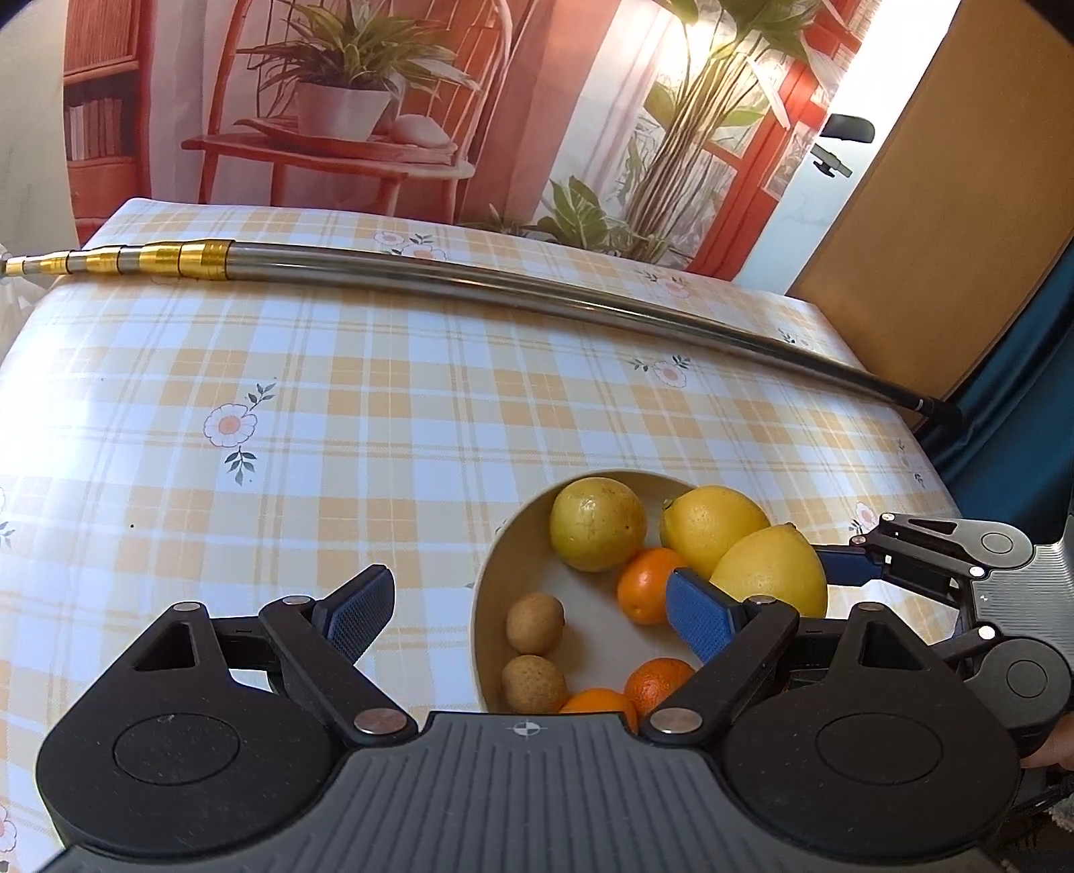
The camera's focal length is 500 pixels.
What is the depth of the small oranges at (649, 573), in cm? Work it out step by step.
Physical span ≈ 3.8 cm
Opposite edges: (634, 623), (658, 547)
Span in the image = √((658 − 634)² + (623 − 547)²) = 80 px
Depth = focal length × physical span ÷ span in the image = 500 × 3.8 ÷ 80 = 23.8 cm
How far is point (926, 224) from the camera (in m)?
0.487
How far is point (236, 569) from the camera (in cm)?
19.8
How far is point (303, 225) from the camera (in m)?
0.385
